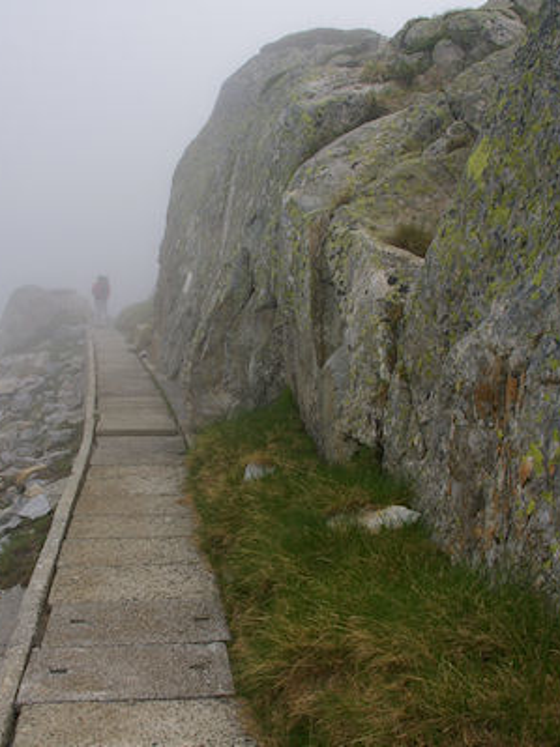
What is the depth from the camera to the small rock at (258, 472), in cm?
803.9
